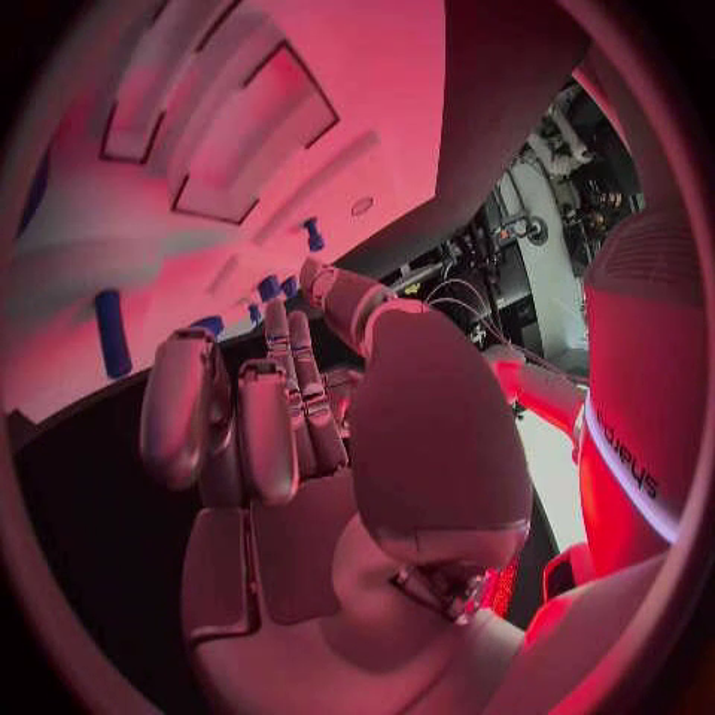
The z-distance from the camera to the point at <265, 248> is 15.3 centimeters.
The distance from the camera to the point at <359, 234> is 23.5 centimeters.
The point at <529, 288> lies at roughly 110.8 centimeters from the camera.
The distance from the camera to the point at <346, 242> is 23.6 centimeters.
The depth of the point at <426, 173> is 16.1 centimeters.
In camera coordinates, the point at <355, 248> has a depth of 28.0 centimeters.
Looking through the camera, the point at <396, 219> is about 24.6 centimeters away.
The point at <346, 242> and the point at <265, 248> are 11.4 centimeters apart.
